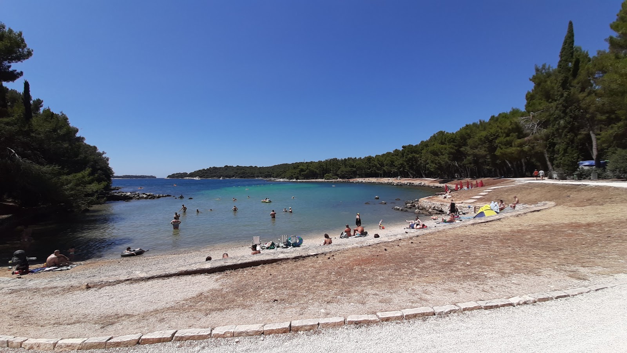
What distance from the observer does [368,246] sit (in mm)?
9719

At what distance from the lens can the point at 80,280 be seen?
7.57 m

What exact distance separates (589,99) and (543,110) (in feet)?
23.5

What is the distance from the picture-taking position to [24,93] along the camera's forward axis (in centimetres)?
2461

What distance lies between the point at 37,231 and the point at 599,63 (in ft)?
165

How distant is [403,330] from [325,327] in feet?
3.86

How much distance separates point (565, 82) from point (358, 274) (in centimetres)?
3182

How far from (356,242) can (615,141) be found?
88.5ft

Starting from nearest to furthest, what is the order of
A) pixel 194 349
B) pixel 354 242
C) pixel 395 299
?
pixel 194 349, pixel 395 299, pixel 354 242

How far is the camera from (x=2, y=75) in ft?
56.8

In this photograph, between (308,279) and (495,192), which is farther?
(495,192)

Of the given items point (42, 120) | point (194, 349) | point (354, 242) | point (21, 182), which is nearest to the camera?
point (194, 349)

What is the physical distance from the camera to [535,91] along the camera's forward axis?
33.2 m

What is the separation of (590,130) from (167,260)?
3758 cm

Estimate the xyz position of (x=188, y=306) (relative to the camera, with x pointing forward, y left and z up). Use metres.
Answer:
(5.34, 2.65, -2.75)

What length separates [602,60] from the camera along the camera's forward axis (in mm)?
20938

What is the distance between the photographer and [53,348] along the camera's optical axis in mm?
3984

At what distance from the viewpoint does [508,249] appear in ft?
24.8

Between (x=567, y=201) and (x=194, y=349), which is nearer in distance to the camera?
(x=194, y=349)

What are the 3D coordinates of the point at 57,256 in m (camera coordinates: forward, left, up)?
(11.99, 12.20, -3.80)

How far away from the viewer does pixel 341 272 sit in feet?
22.2

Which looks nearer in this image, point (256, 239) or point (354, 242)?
point (354, 242)

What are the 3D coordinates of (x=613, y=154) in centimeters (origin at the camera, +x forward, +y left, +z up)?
(2097, -2501, 181)
